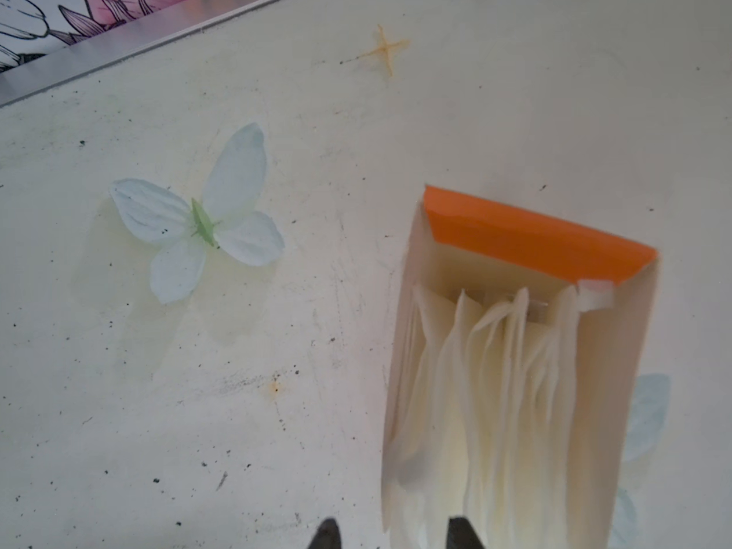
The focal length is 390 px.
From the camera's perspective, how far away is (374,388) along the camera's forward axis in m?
0.22

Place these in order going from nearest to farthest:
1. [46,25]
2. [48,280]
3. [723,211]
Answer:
[723,211] → [48,280] → [46,25]

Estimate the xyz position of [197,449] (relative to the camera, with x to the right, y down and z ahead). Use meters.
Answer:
(-0.099, 0.098, 0.231)

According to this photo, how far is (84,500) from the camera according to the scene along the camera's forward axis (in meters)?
0.24

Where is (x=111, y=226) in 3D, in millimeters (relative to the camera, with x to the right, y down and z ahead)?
(-161, -27, 266)

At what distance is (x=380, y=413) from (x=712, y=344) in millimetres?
177

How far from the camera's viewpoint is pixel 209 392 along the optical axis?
0.771 ft

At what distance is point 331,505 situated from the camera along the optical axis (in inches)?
8.27

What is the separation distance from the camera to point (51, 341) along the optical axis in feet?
0.86

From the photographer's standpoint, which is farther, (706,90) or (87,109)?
(87,109)

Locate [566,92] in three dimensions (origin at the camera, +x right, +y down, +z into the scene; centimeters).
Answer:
(11.3, -9.4, 22.2)

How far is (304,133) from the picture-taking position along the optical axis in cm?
24.9

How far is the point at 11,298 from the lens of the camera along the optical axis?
27.3 centimetres

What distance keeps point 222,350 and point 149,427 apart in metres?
0.06

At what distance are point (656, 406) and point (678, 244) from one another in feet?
0.26

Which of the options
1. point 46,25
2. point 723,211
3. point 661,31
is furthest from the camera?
point 46,25

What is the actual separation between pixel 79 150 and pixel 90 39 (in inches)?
3.22

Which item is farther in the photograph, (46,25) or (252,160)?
(46,25)

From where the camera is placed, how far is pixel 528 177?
8.58 inches

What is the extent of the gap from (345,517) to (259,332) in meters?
0.11

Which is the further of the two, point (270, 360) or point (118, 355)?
point (118, 355)

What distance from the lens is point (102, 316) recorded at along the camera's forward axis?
0.844 feet

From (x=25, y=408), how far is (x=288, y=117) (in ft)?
0.79
